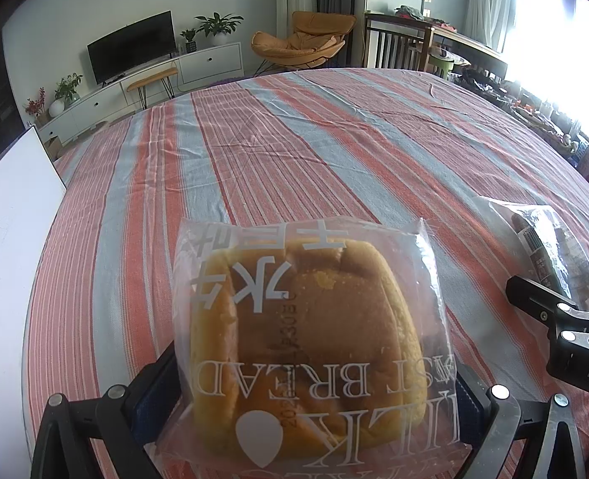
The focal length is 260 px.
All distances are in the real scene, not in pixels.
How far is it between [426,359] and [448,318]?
0.190 feet

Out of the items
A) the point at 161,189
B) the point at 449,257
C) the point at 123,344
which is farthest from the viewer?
the point at 161,189

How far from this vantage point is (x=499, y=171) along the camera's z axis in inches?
8.05

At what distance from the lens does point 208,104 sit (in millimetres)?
316

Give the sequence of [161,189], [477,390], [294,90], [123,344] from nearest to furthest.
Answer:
[477,390] → [123,344] → [161,189] → [294,90]

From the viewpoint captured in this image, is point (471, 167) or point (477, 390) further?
point (471, 167)

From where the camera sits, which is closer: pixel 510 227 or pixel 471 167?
pixel 510 227

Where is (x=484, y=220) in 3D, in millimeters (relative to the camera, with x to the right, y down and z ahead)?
(143, -18, 156)

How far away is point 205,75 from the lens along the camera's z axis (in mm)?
2051

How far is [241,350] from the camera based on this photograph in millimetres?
68

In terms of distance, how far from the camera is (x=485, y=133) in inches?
10.59

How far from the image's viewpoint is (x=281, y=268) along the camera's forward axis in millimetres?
81

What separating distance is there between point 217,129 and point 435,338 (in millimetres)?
268

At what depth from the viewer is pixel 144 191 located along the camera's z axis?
19.0cm

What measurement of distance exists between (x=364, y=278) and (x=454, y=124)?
1.055 feet

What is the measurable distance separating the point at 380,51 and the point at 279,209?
7.536ft

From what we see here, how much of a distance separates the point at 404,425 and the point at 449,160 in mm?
235

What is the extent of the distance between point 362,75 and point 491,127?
254mm

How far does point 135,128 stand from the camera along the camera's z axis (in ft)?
0.970

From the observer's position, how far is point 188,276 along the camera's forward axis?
0.085 meters

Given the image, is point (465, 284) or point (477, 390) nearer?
point (477, 390)

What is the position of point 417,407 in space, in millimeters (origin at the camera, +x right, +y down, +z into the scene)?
(35, 48, 56)

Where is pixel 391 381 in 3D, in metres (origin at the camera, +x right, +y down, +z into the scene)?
(0.027, 0.039, 0.060)
